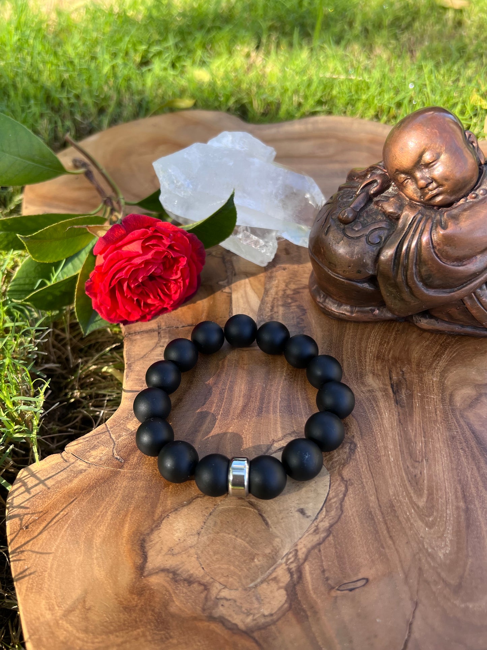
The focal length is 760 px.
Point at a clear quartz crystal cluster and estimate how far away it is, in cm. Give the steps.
Location: (252, 187)
Edge pixels: (158, 160), (312, 221)
Apparent span = √((312 − 158)² + (221 − 160)²) = 166 px
Physical span ≈ 8.0 cm
Distance from the camera = focal length × physical span / apparent span = 760 × 8.0 / 166 = 36.6 cm
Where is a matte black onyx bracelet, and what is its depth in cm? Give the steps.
Location: (241, 468)
Edge pixels: (138, 419), (354, 401)
Apparent span = √((354 − 138)² + (419 − 401)²) = 217 px
Physical span ≈ 8.1 cm
Distance from the camera = focal length × physical span / apparent span = 760 × 8.1 / 217 = 28.4 cm
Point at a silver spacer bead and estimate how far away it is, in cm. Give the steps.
Location: (238, 477)
Edge pixels: (238, 496), (239, 458)
Apparent span = √((239 − 238)² + (496 − 458)²) = 38 px
Physical span ≈ 1.3 cm
Distance from the camera = focal length × physical span / apparent span = 760 × 1.3 / 38 = 26.0 cm
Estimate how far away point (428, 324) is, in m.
0.317
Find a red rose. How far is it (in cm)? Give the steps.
Location: (143, 269)
Edge pixels: (91, 300), (196, 238)
Apparent span = √((196 − 91)² + (300 − 238)²) = 122 px
Physical span ≈ 4.9 cm
Distance from the camera = focal length × physical span / apparent span = 760 × 4.9 / 122 = 30.5 cm
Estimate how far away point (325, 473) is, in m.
0.284
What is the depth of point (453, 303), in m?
0.303
